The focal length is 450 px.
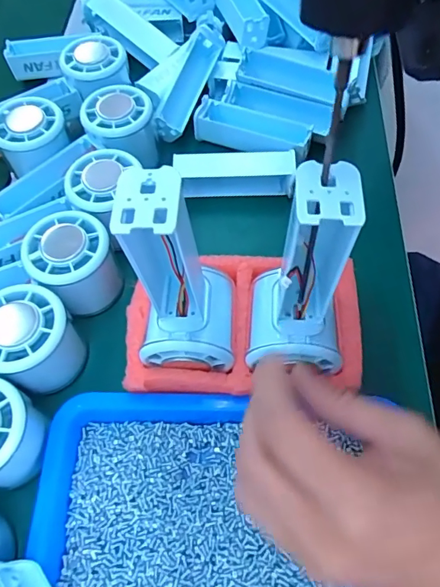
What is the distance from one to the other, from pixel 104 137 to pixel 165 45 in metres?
0.17

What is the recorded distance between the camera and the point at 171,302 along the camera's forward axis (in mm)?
256

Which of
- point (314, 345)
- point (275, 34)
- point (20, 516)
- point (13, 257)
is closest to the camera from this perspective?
point (314, 345)

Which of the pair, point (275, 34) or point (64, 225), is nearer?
point (64, 225)

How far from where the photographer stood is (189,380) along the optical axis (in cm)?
26.7

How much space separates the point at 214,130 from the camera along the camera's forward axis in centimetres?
39.5

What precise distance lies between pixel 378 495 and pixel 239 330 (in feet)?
0.46

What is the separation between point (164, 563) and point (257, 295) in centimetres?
16.2

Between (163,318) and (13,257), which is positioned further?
(13,257)

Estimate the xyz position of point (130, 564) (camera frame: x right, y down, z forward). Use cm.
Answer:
(-5.1, 15.3, 25.3)

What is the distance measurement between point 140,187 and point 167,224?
0.02 metres

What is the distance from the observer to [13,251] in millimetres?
323

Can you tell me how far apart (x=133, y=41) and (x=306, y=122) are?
20.3 centimetres

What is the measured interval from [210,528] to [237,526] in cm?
1.6

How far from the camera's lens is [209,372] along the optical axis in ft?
0.88

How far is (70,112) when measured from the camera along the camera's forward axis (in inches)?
15.99

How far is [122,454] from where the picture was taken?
0.28m

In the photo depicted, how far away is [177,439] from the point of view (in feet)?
0.92

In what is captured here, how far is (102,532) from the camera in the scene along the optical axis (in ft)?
0.85

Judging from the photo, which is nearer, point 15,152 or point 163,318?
point 163,318

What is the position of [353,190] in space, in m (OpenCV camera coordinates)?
(0.053, -0.040, 0.175)

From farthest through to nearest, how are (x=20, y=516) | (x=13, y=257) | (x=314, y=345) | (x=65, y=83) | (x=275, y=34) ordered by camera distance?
1. (x=275, y=34)
2. (x=65, y=83)
3. (x=13, y=257)
4. (x=20, y=516)
5. (x=314, y=345)

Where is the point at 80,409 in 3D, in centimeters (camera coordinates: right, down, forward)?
(-8.6, 7.1, 27.6)
